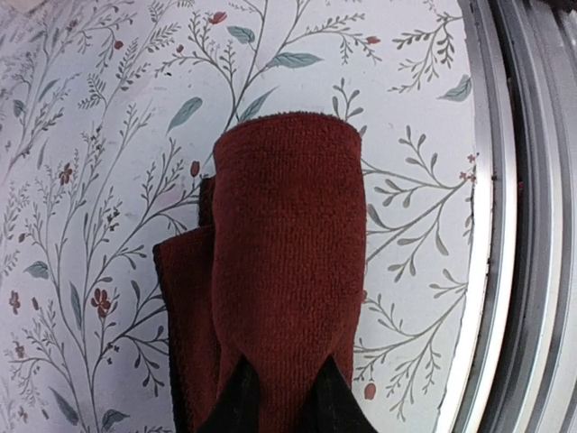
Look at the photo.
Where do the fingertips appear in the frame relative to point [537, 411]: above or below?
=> above
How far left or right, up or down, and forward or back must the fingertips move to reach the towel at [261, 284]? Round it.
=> 1 cm to the left, 3 cm up and 0 cm forward
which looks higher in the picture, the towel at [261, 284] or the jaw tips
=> the towel at [261, 284]
